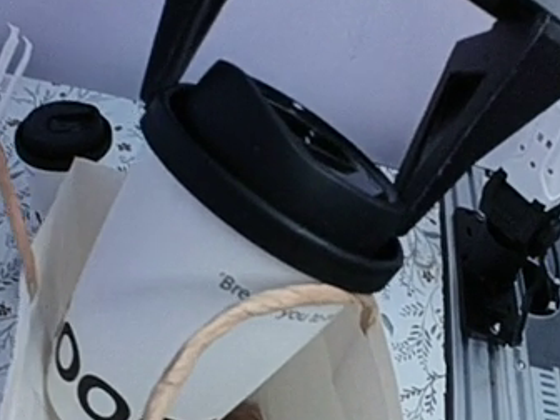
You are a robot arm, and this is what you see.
Q1. Let me know the depth of the surface at [435, 215]. I need it in cm. A rough figure will do. Reply in plain English.
A1. I'd say 68 cm.

Q2. what is distance of the cup seen at [175, 307] to the camera
I need it in cm. A rough figure will do. Reply in plain English.
A2. Approximately 15 cm.

Q3. What is the range offset of the surface at [497, 272] behind the surface at [219, 412]? I need it in cm. A rough figure will do. Reply in plain English.
A3. 40 cm more distance.

Q4. What's the depth to the surface at [225, 137]? I need it in cm. A rough figure will do. Reply in plain English.
A4. The depth is 14 cm.

Q5. Which of these two is further from the camera: the surface at [510, 202], the surface at [472, 95]? Reply in plain English.
A5. The surface at [510, 202] is the farther one.

